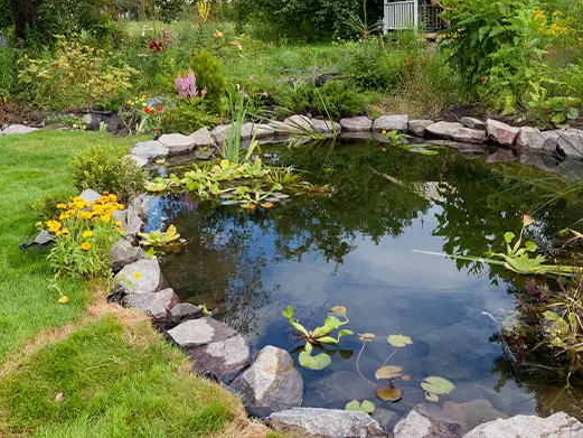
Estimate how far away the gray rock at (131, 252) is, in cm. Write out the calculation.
Opposite edges: (111, 267), (145, 252)
Actual size ≈ 19.1 cm
Size in pixels = √((145 − 111)² + (267 − 252)²) = 37 px
Focal length ≈ 640 px
Depth = focal length × actual size / size in pixels = 640 × 19.1 / 37 = 330.4 cm
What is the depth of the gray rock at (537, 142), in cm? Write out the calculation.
Opposite edges: (517, 138), (558, 143)
Actual size ≈ 39.5 cm
Size in pixels = √((558 − 517)² + (143 − 138)²) = 41 px
Depth = focal length × actual size / size in pixels = 640 × 39.5 / 41 = 616.6 cm
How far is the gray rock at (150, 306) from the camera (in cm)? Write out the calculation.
Opposite edges: (122, 301), (178, 301)
Actual size ≈ 24.8 cm
Size in pixels = 178 − 122 = 56 px
Depth = focal length × actual size / size in pixels = 640 × 24.8 / 56 = 283.4 cm
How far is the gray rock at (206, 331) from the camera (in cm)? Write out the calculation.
Opposite edges: (166, 331), (236, 331)
Actual size ≈ 28.3 cm
Size in pixels = 236 − 166 = 70 px
Depth = focal length × actual size / size in pixels = 640 × 28.3 / 70 = 258.7 cm
